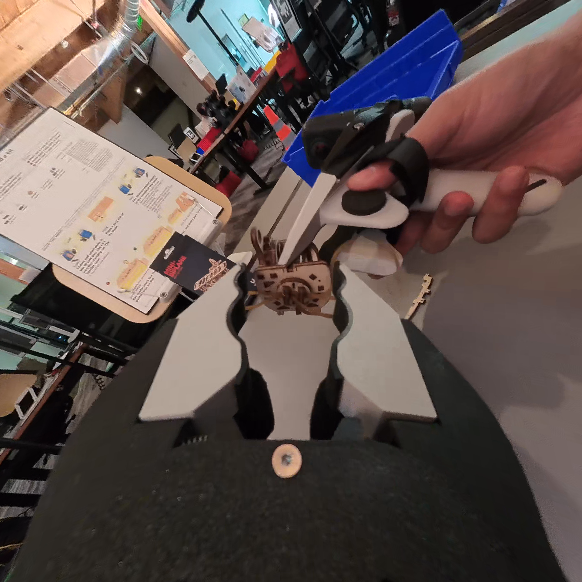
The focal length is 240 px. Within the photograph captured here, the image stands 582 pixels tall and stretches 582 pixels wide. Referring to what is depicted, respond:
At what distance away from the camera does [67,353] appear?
1863 millimetres

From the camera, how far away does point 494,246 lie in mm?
242

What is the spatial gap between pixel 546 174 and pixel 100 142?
747 mm

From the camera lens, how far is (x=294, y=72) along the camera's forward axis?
7.985 feet

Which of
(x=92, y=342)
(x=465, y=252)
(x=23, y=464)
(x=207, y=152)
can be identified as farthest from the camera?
(x=207, y=152)

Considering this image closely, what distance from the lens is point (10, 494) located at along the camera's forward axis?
6.390 ft

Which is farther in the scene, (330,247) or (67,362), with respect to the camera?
(67,362)

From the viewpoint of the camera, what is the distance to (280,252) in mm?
146

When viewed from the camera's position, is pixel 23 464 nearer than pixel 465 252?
No

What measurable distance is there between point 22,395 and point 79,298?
1213 mm

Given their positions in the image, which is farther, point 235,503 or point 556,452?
point 556,452

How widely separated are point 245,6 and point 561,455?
705.0 centimetres

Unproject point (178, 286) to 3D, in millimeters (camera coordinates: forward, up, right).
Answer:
(517, 9, -238)

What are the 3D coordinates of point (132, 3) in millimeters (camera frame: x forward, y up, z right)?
(3825, 4509, -2486)

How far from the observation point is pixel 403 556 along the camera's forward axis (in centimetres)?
3.9

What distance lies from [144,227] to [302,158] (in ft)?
1.213

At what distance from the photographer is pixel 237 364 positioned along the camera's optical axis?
7.5 centimetres

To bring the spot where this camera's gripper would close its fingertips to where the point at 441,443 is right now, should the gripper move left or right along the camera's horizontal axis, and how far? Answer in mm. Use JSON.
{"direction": "right", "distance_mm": 35}

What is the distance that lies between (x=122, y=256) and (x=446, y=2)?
195.9 cm

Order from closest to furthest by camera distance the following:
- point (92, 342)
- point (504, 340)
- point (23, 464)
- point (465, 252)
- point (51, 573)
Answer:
point (51, 573), point (504, 340), point (465, 252), point (92, 342), point (23, 464)

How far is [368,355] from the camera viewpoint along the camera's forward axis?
7.9 centimetres

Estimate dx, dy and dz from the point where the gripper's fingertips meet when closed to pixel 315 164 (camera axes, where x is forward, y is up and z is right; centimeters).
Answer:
(10.3, 11.8, 2.6)

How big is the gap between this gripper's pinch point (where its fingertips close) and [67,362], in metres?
2.153

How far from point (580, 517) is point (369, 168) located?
228 mm

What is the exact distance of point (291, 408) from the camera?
0.989 ft

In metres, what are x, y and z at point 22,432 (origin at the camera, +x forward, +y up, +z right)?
(1.679, -0.973, -1.848)

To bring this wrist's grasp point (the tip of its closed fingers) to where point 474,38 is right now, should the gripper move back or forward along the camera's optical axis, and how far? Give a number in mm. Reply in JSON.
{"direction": "forward", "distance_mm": 312}
